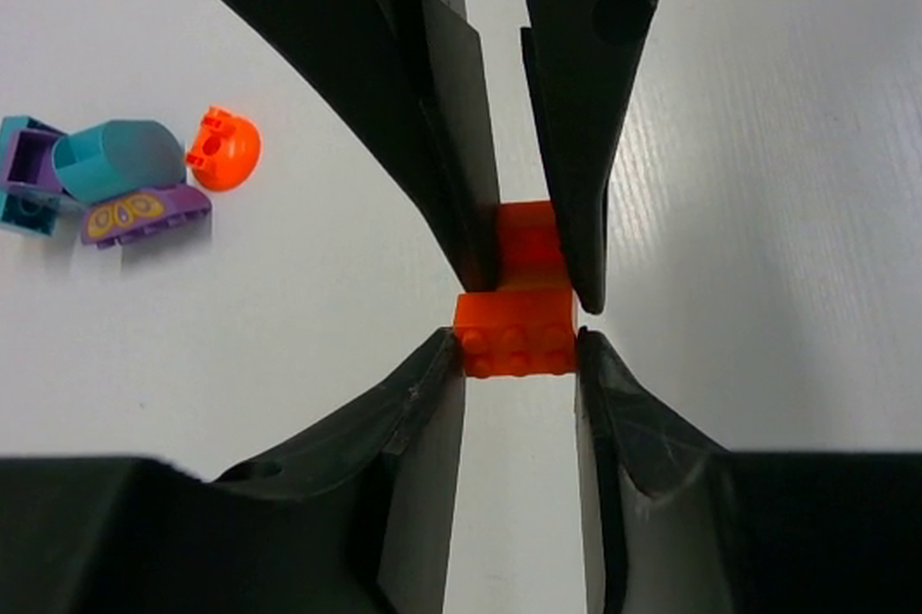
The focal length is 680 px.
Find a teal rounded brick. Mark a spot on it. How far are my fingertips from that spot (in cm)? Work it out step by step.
Where the fingertips would meet: pixel (517, 348), depth ≈ 14.9 cm
Teal rounded brick: pixel (111, 159), depth ≈ 34.4 cm
Forward = object depth - fingertip depth = 34.4 - 14.9 = 19.5 cm
Right of the fingertips ≈ -21.7 cm
Down from the fingertips ≈ -7.5 cm
Total distance = sqrt(forward^2 + right^2 + down^2) = sqrt(19.5^2 + (-21.7)^2 + (-7.5)^2) = 30.1 cm
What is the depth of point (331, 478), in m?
0.073
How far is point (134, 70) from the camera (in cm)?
43.2
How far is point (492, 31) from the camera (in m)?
0.370
